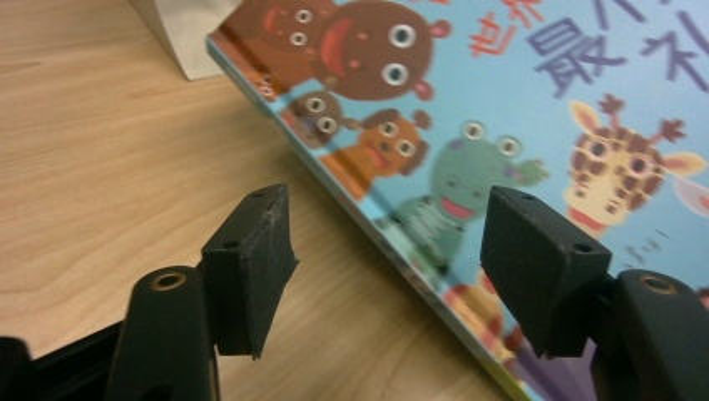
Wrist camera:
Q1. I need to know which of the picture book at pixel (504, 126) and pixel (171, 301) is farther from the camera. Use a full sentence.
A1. Out of the picture book at pixel (504, 126) and pixel (171, 301), the one further from the camera is the picture book at pixel (504, 126).

